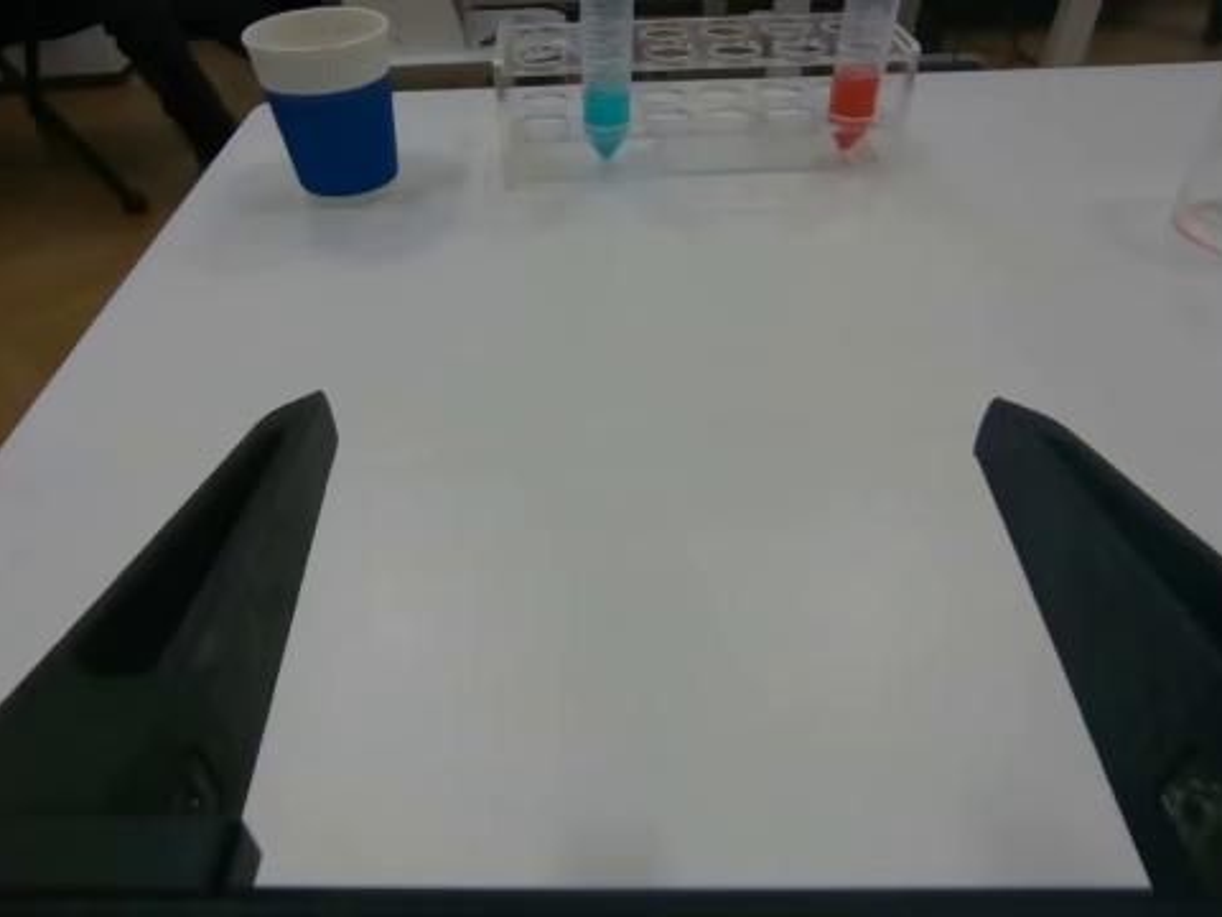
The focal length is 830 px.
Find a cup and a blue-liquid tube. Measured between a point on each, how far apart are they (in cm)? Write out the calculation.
Cup: pixel (319, 49), depth ~ 41.8 cm
Blue-liquid tube: pixel (602, 42), depth ~ 45.4 cm
Gap in the image plane ~ 14.7 cm
Depth gap = 45.4 - 41.8 = 3.6 cm
Straight-line distance = sqrt(gap in the image plane**2 + depth gap**2) = sqrt(14.7**2 + 3.6**2) = 15.1 cm
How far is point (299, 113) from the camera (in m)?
0.446
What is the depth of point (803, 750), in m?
0.242
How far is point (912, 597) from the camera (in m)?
0.279
